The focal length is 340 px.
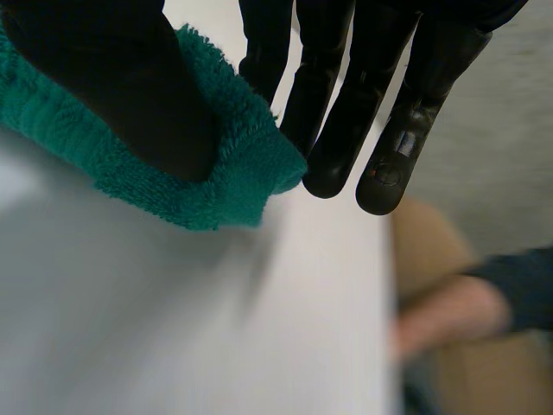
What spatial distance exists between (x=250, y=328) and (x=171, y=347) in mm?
46

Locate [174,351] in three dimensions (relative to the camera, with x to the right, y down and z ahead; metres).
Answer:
(-0.040, 0.059, 0.136)

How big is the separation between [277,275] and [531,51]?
0.605 metres

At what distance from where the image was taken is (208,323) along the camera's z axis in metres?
0.153

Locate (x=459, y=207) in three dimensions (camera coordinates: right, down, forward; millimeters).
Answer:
(399, 5, 728)

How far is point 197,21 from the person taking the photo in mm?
329

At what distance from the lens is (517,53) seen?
547 mm

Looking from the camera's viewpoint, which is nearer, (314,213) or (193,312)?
(193,312)

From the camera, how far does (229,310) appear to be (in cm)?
16.5

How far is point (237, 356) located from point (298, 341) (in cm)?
5.0

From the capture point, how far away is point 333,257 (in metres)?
0.266

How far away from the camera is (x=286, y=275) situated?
0.690 feet

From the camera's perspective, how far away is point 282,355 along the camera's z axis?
0.183 meters

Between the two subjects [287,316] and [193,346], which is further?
[287,316]

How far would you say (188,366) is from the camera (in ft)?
0.454

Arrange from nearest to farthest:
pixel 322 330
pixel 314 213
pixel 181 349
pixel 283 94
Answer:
pixel 181 349 → pixel 322 330 → pixel 314 213 → pixel 283 94

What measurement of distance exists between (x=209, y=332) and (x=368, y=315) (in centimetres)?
16.9

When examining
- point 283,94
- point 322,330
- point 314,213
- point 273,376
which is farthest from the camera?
point 283,94

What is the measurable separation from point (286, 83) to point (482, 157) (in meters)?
0.461

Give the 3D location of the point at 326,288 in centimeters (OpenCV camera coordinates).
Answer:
(3.7, 5.9, 24.2)

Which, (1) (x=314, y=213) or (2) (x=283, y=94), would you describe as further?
(2) (x=283, y=94)

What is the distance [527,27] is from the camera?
524mm

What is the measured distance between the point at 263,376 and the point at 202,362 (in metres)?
0.038
